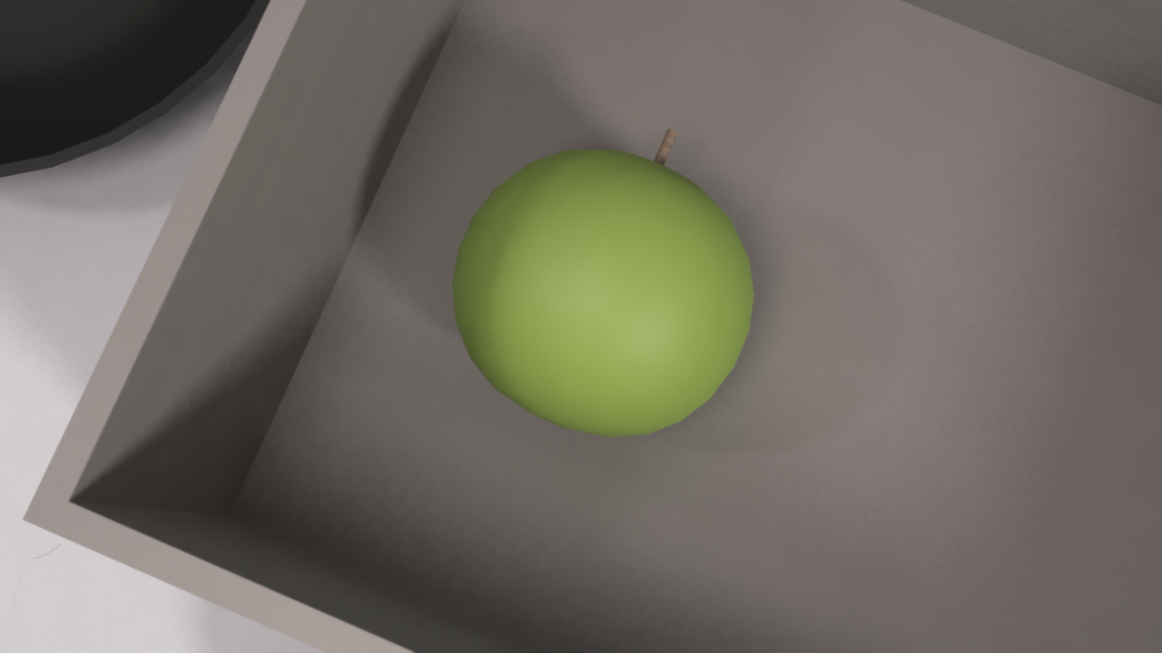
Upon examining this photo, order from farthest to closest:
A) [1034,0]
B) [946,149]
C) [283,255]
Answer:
[946,149] → [1034,0] → [283,255]

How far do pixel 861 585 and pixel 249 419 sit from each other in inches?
6.00

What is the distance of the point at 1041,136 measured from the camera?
0.38 m

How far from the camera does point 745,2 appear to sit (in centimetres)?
38.4

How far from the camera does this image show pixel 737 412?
369 millimetres

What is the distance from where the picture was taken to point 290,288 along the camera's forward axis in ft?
1.09

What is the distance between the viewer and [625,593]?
36.2 cm

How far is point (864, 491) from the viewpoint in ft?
1.20

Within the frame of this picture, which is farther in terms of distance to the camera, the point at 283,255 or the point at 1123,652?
the point at 1123,652

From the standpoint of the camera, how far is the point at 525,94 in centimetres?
38.0

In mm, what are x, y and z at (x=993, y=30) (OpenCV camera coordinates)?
(105, -76, 379)

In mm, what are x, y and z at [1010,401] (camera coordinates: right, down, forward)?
(107, 19, 369)

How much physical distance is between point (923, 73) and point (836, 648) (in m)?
0.15

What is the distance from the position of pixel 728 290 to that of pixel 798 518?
0.08 meters

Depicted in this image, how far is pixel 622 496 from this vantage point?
1.199ft

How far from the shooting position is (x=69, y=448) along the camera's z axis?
25.0 centimetres

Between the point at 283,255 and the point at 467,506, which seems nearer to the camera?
the point at 283,255

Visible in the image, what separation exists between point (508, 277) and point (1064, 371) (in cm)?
15.0

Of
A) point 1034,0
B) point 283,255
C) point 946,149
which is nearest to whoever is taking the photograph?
point 283,255

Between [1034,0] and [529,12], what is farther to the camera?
[529,12]

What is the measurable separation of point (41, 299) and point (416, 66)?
4.43 inches

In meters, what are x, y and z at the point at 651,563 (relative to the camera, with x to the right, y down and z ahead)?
(0.017, 0.058, 0.363)

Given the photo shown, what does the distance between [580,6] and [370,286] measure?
9.0cm
